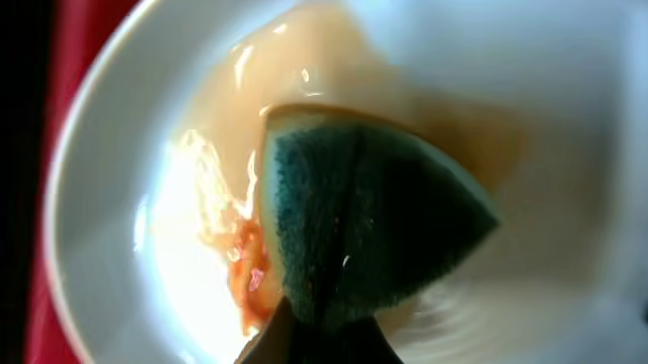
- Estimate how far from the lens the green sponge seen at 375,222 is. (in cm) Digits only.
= 7.9
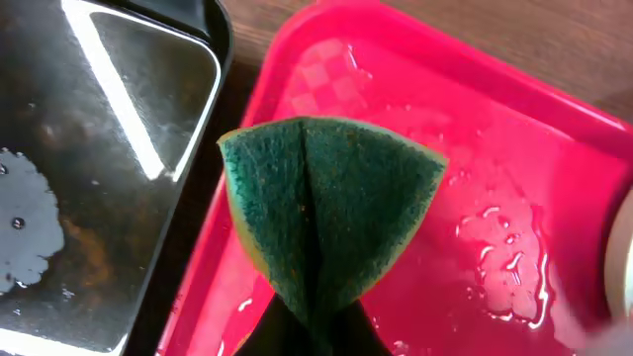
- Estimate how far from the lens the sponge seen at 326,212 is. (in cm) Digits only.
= 7.7
